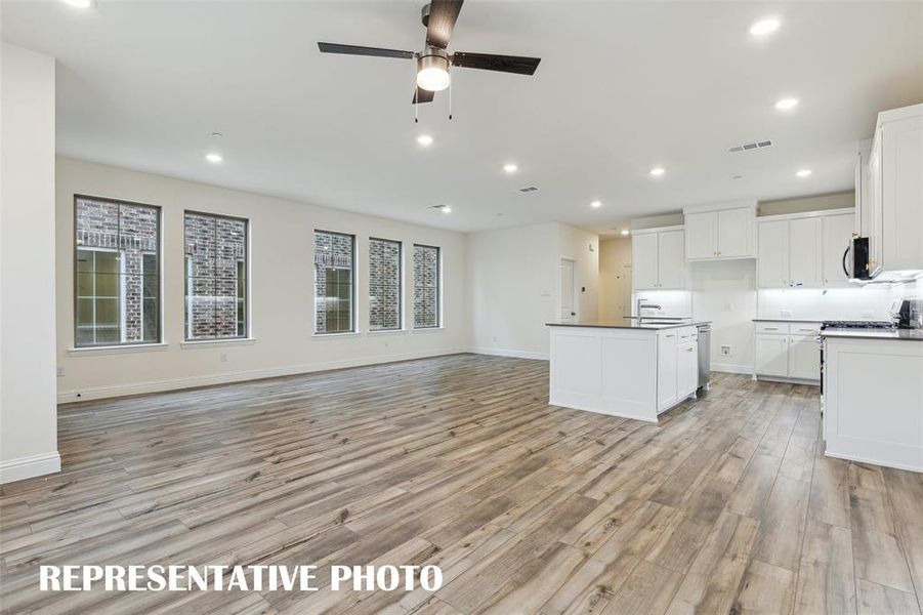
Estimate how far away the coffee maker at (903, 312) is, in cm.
469.1
